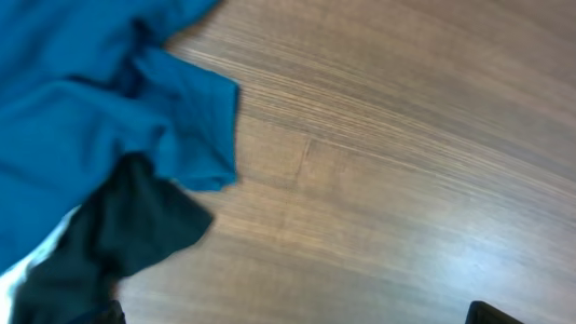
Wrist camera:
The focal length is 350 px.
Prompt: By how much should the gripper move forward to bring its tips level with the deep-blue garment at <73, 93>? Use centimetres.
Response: 17.9 centimetres

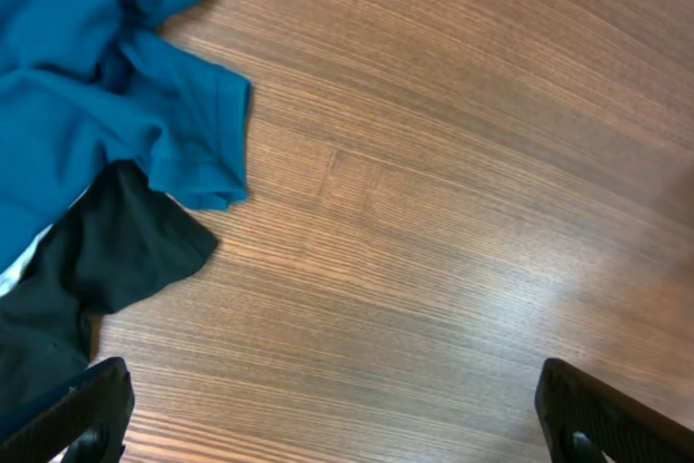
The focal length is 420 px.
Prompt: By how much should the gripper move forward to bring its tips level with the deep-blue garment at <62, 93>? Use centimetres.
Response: 17.1 centimetres

